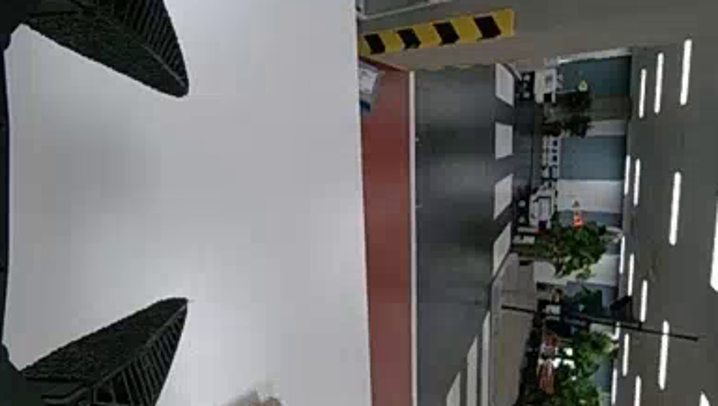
In the actual world, point (x=561, y=130) is how far from point (x=395, y=72)? [m] A rough figure will do. Answer in a sentence. Answer: The real-world distance between point (x=561, y=130) and point (x=395, y=72) is approximately 11.3 meters.
Along the viewing direction, how far away is point (x=561, y=130)? [m] A rough figure will do. Answer in a sentence. Answer: Point (x=561, y=130) has a depth from the camera of 12.3 meters.
What's the z-distance of point (x=395, y=72) from the camera? [m] A rough figure will do. Answer in a sentence. Answer: The camera is separated from point (x=395, y=72) by 2.7 meters.
Who is nearer to the camera, point (x=258, y=287) or point (x=606, y=92)? Answer in a sentence. Answer: Between point (x=258, y=287) and point (x=606, y=92), the one more in the foreground is point (x=258, y=287).
For point (x=386, y=141) and point (x=505, y=298), whose distance to the camera is larger? Answer in a sentence. Answer: Comparing how far point (x=386, y=141) and point (x=505, y=298) are from the camera, the farther is point (x=505, y=298).
How far is point (x=496, y=261) from where the picture was taken? [m] A rough figure will do. Answer in a sentence. Answer: As far as I can tell, point (x=496, y=261) is 6.6 meters from the camera.
